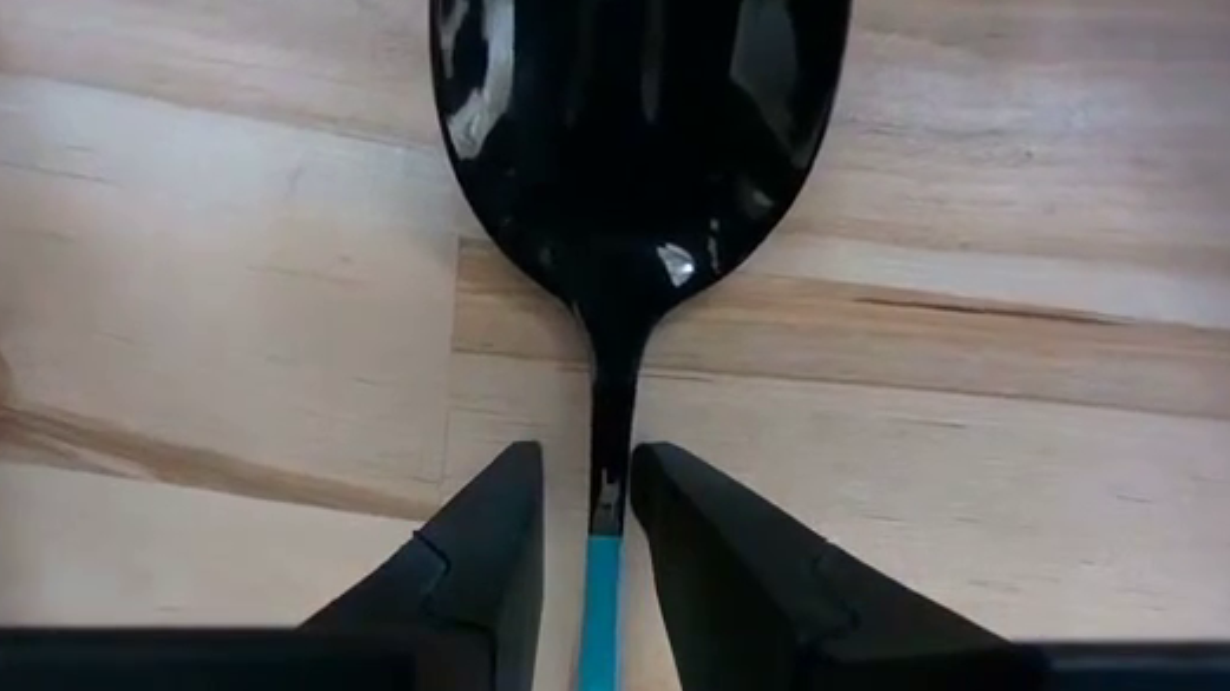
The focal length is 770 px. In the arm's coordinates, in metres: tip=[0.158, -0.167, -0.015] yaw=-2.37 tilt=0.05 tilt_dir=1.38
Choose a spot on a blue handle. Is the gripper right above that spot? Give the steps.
Blue handle: at (598, 649)
Where the gripper would land: (606, 483)
Gap right in the picture ~ -0.001 m
Gap up in the picture ~ -0.028 m
Picture right, in the arm's axes = (cos(yaw), sin(yaw)) = (cos(-2.37), sin(-2.37)) = (-0.717, -0.697)
Picture up, in the arm's axes = (-sin(yaw), cos(yaw)) = (0.697, -0.717)
Move = gap right * picture right + gap up * picture up = -0.001 * (-0.717, -0.697) + (-0.028) * (0.697, -0.717) = (-0.019, 0.021) m
New position = tip + move = (0.158, -0.167) + (-0.019, 0.021) = (0.139, -0.146) m
Length of the move = sqrt((-0.019)**2 + 0.021**2) = 0.028 m
Lined up (within 0.02 m)? 0.028 >= 0.02, so no
